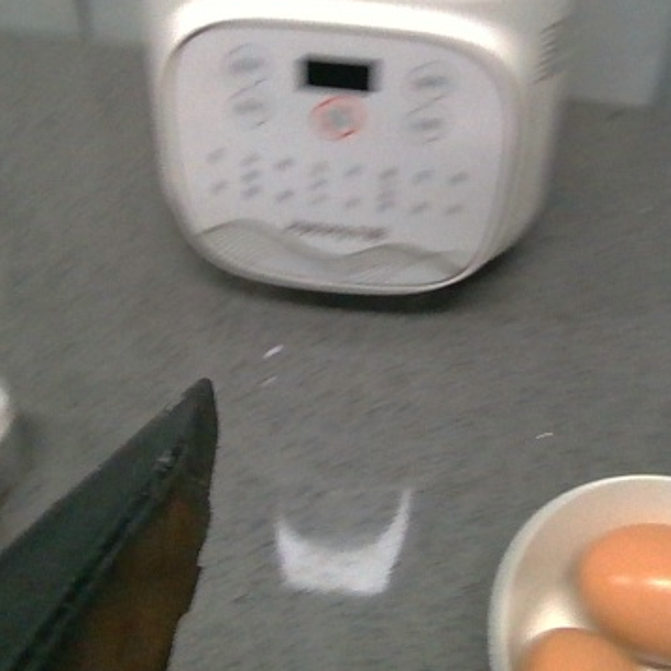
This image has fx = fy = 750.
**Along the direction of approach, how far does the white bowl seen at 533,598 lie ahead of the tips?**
67 mm from the fingertips.

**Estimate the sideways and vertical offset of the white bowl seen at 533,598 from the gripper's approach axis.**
Shift 36 mm to the right and 144 mm down.

